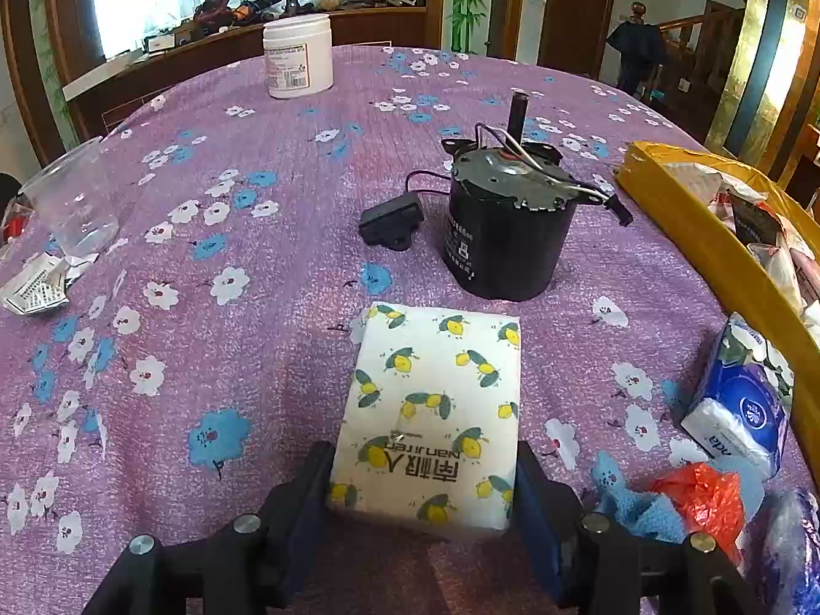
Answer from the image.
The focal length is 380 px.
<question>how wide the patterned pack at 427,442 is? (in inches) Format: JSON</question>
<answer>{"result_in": 2.0}</answer>
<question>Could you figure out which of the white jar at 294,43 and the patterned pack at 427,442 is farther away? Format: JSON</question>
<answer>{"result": "white jar"}</answer>
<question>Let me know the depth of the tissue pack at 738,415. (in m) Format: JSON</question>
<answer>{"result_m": 0.113}</answer>
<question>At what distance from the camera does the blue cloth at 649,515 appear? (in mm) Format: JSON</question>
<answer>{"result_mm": 90}</answer>
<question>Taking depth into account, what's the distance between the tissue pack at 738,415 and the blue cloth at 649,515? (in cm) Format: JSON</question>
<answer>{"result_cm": 7.0}</answer>
